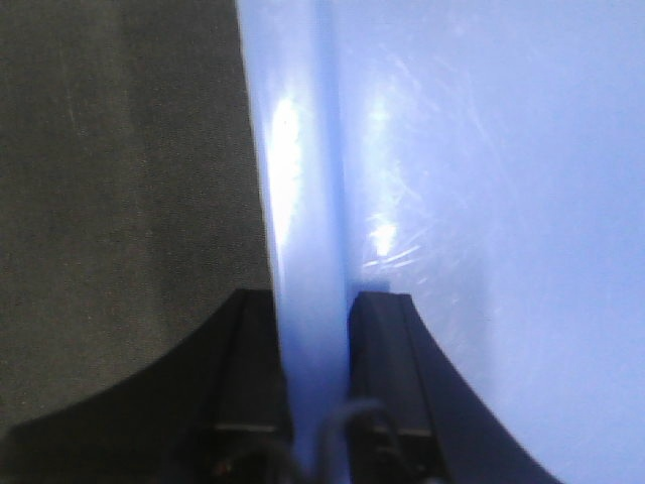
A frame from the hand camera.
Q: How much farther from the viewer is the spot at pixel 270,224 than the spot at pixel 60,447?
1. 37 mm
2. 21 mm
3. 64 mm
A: 1
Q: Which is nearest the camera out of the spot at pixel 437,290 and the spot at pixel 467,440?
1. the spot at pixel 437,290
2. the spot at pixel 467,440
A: 2
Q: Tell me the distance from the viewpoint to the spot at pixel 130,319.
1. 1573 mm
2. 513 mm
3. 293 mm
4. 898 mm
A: 3
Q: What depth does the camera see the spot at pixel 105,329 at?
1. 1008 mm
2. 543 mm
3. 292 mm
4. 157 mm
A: 3
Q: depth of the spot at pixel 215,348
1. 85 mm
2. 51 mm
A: 1
